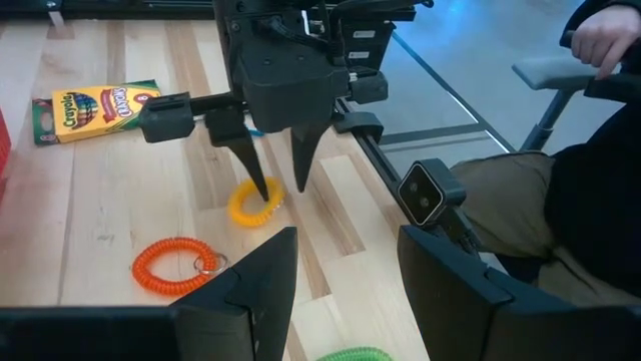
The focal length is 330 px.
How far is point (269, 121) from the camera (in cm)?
17.5
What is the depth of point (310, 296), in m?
0.24
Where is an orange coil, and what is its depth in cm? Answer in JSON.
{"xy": [165, 287], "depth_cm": 22.2}
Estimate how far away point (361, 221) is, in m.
0.29
